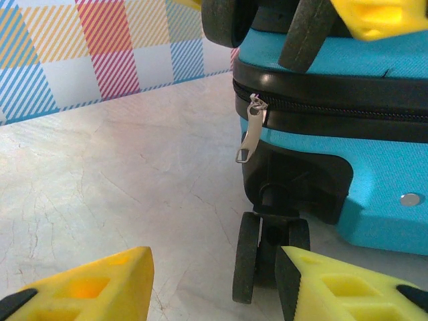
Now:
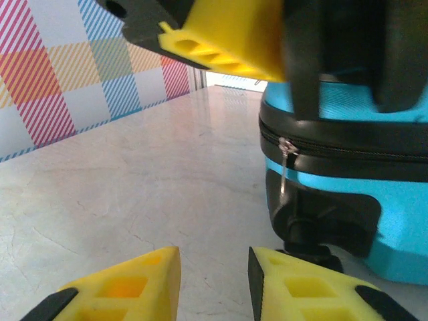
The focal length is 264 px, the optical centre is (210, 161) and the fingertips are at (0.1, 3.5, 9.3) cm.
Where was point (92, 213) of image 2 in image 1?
[154, 167]
